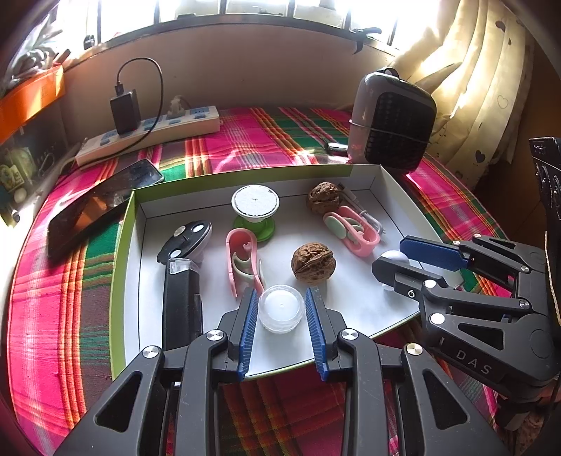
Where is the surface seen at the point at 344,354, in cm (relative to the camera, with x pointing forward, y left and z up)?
(7.1, -2.4, -4.4)

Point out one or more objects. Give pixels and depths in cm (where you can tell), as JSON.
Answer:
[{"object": "phone", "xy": [98, 203], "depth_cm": 16.9}, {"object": "green-based spool", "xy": [255, 210], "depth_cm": 14.7}, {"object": "white box tray", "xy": [354, 305], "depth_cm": 14.5}, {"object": "clear round lid", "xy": [281, 308]}]

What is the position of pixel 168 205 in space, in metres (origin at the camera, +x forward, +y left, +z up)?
(0.169, 0.098, 0.029)

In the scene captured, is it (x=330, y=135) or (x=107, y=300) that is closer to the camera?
(x=107, y=300)

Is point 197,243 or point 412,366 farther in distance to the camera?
point 197,243

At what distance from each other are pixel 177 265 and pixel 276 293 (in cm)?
6.2

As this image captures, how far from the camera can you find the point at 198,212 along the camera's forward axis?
0.183m

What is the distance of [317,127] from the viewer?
352 mm

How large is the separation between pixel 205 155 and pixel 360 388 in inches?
10.97

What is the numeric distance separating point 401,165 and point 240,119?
280 millimetres

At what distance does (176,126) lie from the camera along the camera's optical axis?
265 mm

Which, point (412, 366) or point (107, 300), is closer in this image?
point (412, 366)

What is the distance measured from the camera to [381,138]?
0.223m

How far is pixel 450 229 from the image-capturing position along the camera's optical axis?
0.217 meters

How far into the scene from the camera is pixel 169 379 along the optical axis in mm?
62

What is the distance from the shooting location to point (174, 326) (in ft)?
0.320

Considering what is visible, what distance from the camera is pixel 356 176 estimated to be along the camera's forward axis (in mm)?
208

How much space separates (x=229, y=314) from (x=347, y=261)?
0.109 m
